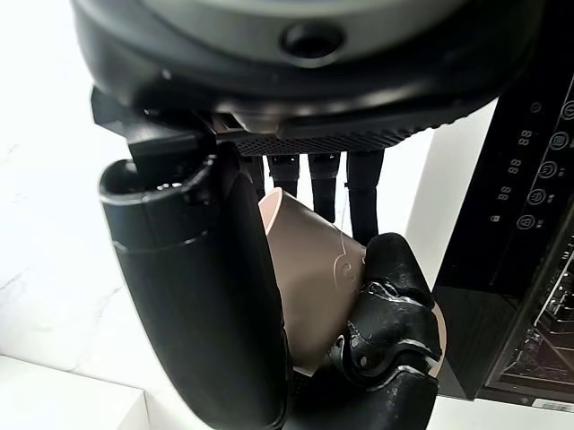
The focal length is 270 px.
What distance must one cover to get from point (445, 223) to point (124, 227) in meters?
0.244

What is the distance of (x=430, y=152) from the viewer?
214mm

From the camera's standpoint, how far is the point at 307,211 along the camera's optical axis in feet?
0.325

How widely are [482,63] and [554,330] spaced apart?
386 millimetres

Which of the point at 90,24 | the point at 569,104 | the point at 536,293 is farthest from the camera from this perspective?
the point at 536,293

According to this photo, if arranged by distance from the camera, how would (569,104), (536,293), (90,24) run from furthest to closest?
(536,293) → (569,104) → (90,24)

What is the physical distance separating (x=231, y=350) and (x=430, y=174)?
8.41 inches

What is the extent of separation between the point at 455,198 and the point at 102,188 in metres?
0.242

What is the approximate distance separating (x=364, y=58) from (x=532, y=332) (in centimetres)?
39.0

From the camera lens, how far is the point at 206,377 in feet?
0.220

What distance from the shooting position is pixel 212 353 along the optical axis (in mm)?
65

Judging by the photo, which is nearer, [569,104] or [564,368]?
[569,104]

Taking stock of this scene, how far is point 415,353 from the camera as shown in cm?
7.5

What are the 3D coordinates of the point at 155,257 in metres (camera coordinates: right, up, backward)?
(-0.026, -0.007, -0.055)

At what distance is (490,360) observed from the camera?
31.5cm

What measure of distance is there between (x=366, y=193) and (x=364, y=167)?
0.053 feet

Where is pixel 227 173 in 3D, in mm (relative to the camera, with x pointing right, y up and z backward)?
(-13, 11, -59)

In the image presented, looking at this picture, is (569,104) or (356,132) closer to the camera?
(356,132)

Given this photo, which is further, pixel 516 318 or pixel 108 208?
pixel 516 318

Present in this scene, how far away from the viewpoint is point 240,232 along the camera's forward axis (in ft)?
0.205

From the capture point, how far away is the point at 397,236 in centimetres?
10.3

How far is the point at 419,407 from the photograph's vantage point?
77 mm

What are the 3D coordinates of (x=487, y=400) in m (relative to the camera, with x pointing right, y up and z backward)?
(0.254, -0.222, -0.339)
